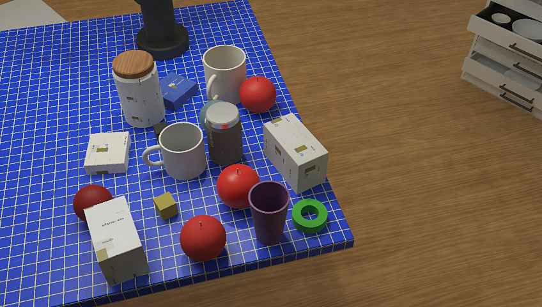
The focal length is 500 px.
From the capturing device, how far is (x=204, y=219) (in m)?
0.794

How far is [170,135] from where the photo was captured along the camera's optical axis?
0.946 m

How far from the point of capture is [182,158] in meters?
0.896

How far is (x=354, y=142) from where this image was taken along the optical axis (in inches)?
85.43

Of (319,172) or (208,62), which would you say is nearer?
(319,172)

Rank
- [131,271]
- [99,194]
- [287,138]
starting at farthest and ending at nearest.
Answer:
[287,138]
[99,194]
[131,271]

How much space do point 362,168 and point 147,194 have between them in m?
1.301

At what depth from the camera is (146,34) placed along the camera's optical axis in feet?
3.915

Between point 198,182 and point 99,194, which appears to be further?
point 198,182

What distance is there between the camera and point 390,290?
1.684 metres

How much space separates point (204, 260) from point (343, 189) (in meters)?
1.260

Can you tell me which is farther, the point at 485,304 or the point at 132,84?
the point at 485,304

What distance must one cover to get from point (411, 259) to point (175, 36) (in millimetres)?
1139

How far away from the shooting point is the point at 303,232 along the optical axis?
85.7cm

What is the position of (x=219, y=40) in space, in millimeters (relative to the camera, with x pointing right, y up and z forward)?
(-131, 286, 1256)

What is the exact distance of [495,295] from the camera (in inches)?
65.83

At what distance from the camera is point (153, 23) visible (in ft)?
3.772

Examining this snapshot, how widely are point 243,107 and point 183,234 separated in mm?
383

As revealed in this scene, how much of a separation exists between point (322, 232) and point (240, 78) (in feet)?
1.260

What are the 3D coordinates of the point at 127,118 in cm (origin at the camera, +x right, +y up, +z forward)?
(-29.6, 7.2, 102.3)

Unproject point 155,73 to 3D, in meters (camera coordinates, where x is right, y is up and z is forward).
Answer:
(-0.226, 0.156, 0.969)

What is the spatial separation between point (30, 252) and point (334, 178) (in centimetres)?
137.0

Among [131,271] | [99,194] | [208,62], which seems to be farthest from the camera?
[208,62]
